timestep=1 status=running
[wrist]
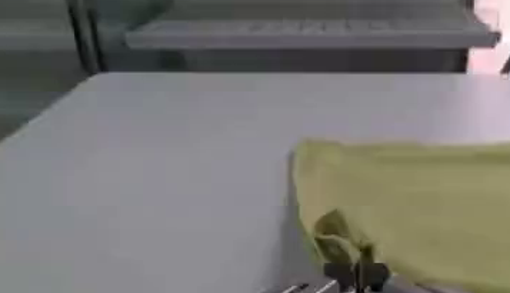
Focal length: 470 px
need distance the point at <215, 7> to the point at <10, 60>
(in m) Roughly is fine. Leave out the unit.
0.70
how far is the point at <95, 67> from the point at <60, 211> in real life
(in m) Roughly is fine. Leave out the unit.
0.79
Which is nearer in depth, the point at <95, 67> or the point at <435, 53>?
point at <95, 67>
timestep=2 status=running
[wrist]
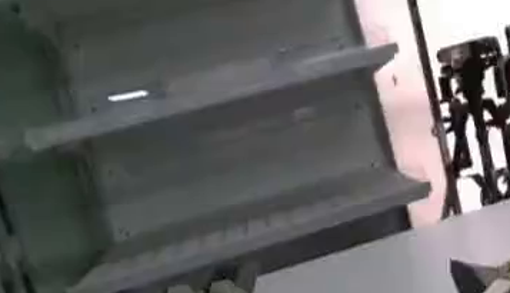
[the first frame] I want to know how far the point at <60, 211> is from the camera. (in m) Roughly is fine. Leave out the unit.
0.42
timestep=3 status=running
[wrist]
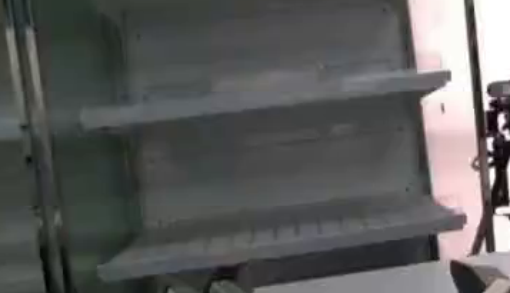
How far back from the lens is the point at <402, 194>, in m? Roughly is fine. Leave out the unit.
1.43
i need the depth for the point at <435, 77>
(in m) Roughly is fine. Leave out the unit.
1.11
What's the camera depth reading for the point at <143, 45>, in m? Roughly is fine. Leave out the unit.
1.53
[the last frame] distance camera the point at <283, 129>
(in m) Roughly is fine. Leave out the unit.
1.49
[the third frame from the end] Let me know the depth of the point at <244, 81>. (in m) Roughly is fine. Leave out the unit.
0.66
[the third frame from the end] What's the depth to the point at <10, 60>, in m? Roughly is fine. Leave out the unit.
1.62
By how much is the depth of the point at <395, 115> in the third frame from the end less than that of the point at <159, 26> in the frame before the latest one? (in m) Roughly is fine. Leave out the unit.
0.96
